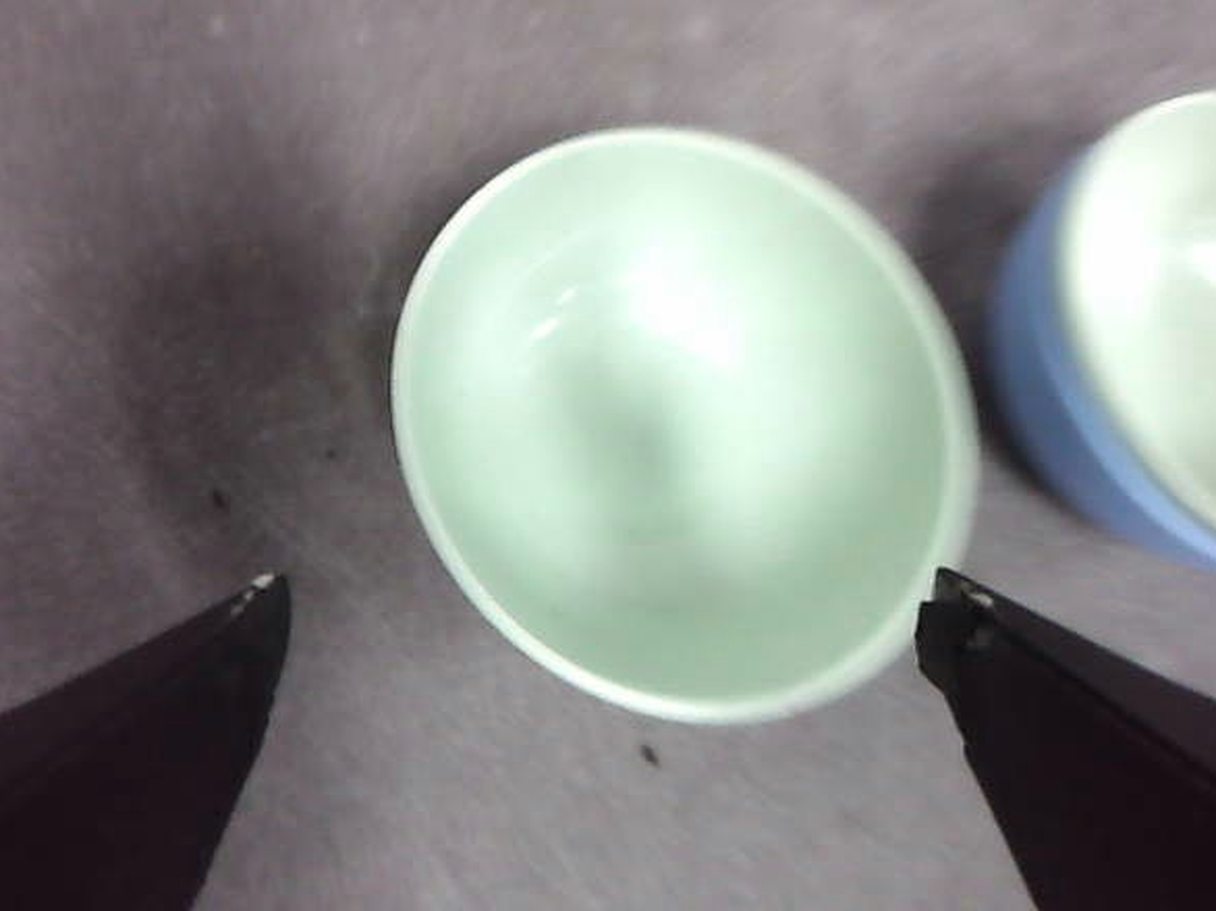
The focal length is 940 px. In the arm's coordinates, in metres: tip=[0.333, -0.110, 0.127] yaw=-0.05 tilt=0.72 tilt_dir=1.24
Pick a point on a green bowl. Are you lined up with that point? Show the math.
Green bowl: at (685, 411)
Where the gripper would land, going straight down: (534, 646)
Gap right in the image ≈ 0.050 m
Gap up in the image ≈ 0.072 m
Image right, in the arm's axes = (cos(yaw), sin(yaw)) = (cos(-0.05), sin(-0.05)) = (0.999, -0.050)
Image up, in the arm's axes = (-sin(yaw), cos(yaw)) = (0.050, 0.999)
Move = gap right × image right + gap up × image up = 0.050 × (0.999, -0.050) + 0.072 × (0.050, 0.999) = (0.054, 0.069) m
Target = tip + move = (0.333, -0.110) + (0.054, 0.069) = (0.387, -0.041) m
Length of the move = √(0.054² + 0.069²) = 0.088 m
Lined up (within 0.02 m)? 0.088 ≥ 0.02, so no
